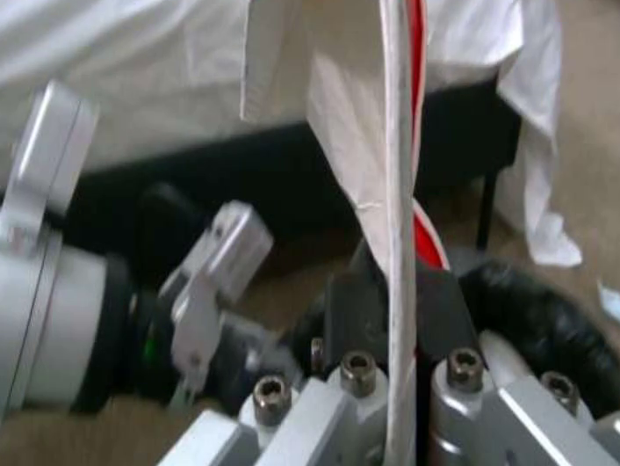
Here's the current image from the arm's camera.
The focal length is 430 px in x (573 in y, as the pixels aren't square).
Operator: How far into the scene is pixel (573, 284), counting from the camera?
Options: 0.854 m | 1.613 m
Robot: 0.854 m
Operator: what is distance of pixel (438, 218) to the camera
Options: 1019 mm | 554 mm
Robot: 1019 mm
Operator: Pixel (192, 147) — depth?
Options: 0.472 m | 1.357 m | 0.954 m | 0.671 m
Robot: 0.671 m
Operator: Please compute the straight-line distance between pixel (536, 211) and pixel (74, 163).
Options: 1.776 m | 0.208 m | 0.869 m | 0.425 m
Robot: 0.869 m
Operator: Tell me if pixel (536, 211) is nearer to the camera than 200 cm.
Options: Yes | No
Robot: Yes
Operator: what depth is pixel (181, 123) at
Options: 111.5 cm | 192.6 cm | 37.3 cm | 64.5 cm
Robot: 64.5 cm
